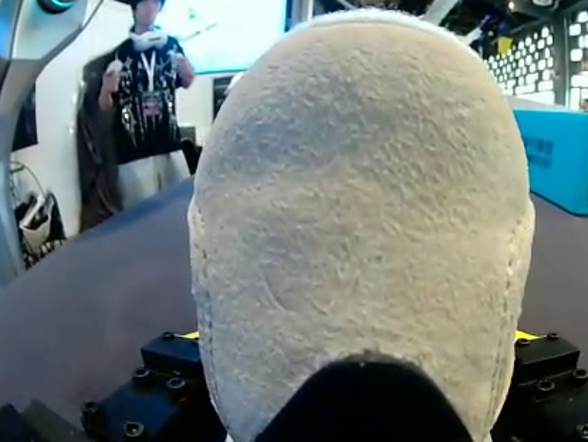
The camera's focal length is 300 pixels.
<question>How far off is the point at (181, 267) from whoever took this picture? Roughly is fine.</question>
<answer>The point at (181, 267) is at a depth of 231 mm.</answer>
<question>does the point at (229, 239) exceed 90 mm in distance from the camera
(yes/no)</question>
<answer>No.</answer>
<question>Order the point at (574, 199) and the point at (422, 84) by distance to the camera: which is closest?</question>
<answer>In this photo, of the point at (574, 199) and the point at (422, 84), the one closer to the camera is the point at (422, 84).</answer>
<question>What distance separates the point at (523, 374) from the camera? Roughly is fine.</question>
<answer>The point at (523, 374) sits 53 mm from the camera.</answer>
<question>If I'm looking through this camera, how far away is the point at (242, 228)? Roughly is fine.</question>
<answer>From where the picture was taken, the point at (242, 228) is about 52 mm away.</answer>
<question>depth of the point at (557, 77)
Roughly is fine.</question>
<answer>The point at (557, 77) lies at roughly 3492 mm from the camera.</answer>
